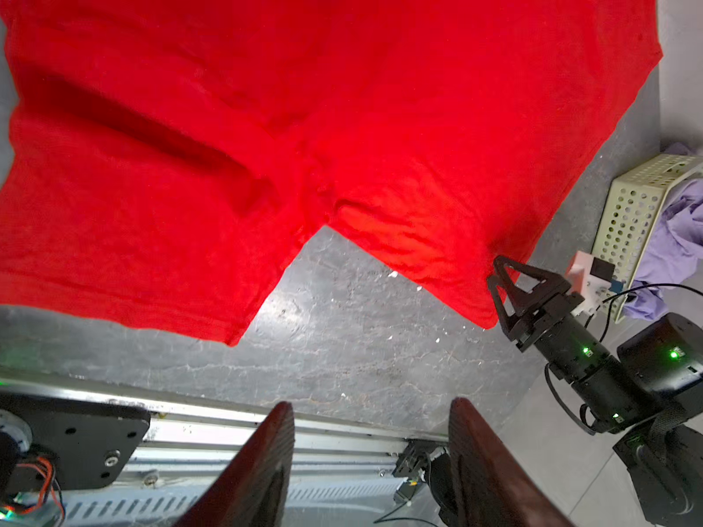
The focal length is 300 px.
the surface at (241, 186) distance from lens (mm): 230
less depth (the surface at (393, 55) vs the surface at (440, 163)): surface at (393, 55)
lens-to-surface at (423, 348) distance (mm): 428
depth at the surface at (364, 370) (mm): 386
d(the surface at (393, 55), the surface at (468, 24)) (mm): 88
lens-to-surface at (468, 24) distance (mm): 259
